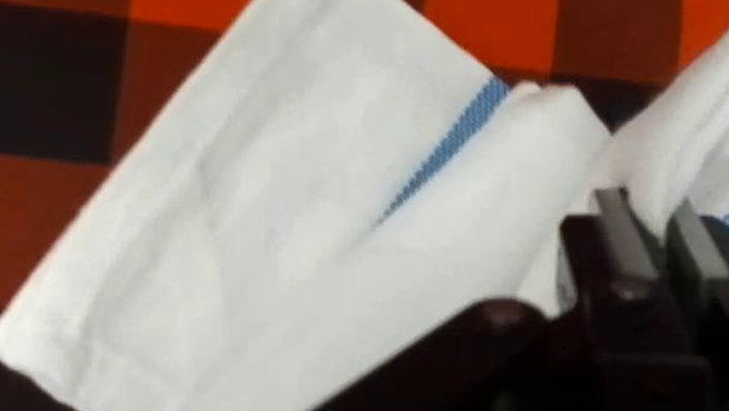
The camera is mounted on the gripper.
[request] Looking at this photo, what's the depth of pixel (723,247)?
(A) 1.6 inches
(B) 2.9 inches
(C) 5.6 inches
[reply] C
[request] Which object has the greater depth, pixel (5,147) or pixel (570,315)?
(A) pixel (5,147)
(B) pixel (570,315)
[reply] A
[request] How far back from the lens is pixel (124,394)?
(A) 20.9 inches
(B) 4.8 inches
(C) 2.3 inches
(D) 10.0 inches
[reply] D
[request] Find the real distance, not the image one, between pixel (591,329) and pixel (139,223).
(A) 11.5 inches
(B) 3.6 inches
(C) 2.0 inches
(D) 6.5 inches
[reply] D
